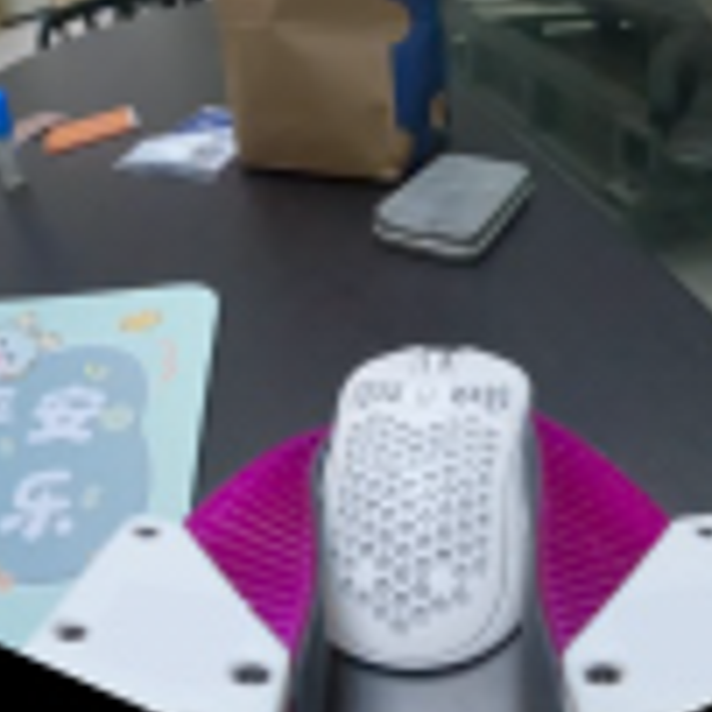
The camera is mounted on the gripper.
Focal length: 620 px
From where the picture was taken, the dark desk @ [623, 306] is about 27 centimetres away.
The camera's distance to pixel [144, 447] comes out to 23 centimetres.
Measured in 3D, the distance from the dark desk @ [623, 306] to pixel [278, 391] is 16 centimetres.
A string stretched from pixel [609, 341] to pixel [447, 694] would measure 17 centimetres.
The depth of pixel [278, 391] is 26 centimetres.
